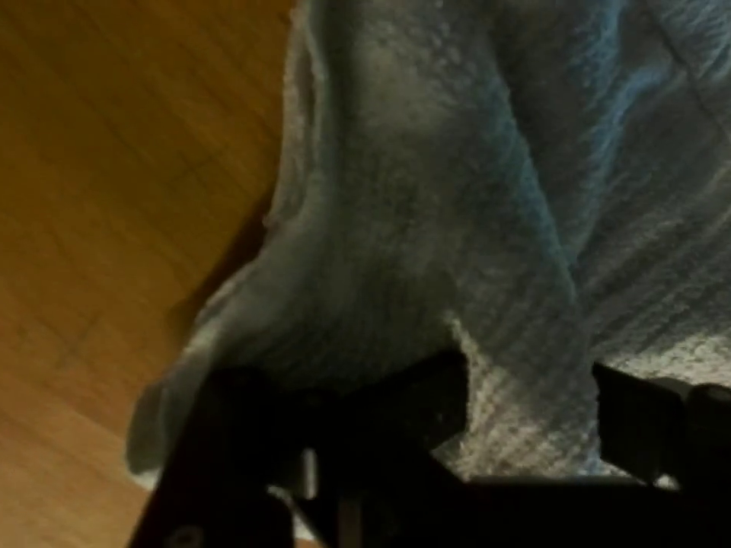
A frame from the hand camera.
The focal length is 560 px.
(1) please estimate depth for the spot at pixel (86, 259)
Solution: Relative to the camera, the spot at pixel (86, 259) sits at a depth of 132 millimeters.
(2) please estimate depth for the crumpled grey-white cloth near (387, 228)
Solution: Relative to the camera, the crumpled grey-white cloth near (387, 228) sits at a depth of 135 millimeters.
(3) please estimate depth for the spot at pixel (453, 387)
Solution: Relative to the camera, the spot at pixel (453, 387) sits at a depth of 126 millimeters.
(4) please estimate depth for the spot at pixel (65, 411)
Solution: Relative to the camera, the spot at pixel (65, 411) sits at a depth of 139 millimeters.
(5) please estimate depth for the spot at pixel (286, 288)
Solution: Relative to the camera, the spot at pixel (286, 288) sits at a depth of 129 millimeters.
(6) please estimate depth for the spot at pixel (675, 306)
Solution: Relative to the camera, the spot at pixel (675, 306) sits at a depth of 156 millimeters.
